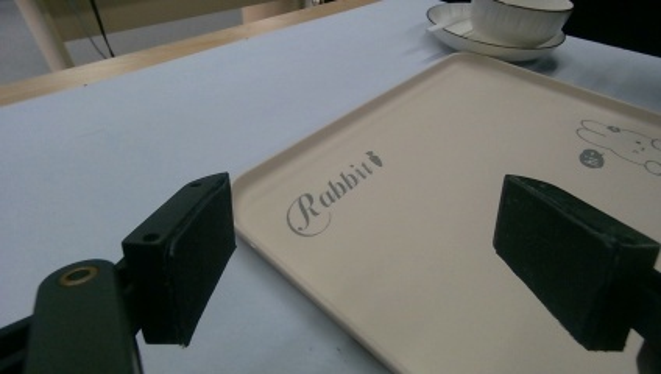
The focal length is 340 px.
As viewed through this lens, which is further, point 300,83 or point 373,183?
point 300,83

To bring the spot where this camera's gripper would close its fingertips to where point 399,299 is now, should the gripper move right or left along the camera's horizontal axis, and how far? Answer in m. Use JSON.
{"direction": "right", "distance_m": 0.029}

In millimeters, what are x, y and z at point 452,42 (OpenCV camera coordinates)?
(154, -182, 425)

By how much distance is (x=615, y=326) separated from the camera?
0.07 metres

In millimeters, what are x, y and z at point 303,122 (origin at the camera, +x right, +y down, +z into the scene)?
(-25, -60, 312)

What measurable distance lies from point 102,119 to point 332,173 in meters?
0.21

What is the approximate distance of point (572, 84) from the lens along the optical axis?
0.40 m

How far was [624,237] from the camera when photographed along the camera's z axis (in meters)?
0.07

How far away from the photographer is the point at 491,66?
40.9cm

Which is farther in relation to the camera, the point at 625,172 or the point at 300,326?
the point at 625,172

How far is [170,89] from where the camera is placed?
343 millimetres

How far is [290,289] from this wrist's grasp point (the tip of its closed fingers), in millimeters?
98

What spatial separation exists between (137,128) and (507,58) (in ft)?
1.35

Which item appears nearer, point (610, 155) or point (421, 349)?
point (421, 349)

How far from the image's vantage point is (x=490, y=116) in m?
0.34

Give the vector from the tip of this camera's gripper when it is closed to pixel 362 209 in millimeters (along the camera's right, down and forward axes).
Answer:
(12, 8, 121)

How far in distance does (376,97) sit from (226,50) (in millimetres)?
213

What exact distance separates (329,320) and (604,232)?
13.9 centimetres

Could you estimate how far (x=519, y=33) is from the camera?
0.40 metres

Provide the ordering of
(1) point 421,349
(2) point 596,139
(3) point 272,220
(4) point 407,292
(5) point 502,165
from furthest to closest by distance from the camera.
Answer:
(2) point 596,139
(5) point 502,165
(3) point 272,220
(4) point 407,292
(1) point 421,349

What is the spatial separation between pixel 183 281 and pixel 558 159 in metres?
0.32

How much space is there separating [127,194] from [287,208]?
0.375 feet

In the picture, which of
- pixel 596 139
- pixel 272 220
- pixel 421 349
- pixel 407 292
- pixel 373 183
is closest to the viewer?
pixel 421 349

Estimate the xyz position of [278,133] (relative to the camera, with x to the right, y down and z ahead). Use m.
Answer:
(-0.046, -0.048, 0.298)

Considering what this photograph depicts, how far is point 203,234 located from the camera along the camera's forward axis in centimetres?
8.1

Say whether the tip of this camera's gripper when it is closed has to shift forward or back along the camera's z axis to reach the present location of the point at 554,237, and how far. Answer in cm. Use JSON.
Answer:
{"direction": "back", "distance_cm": 3.4}

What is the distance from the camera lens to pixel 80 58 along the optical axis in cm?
135.8
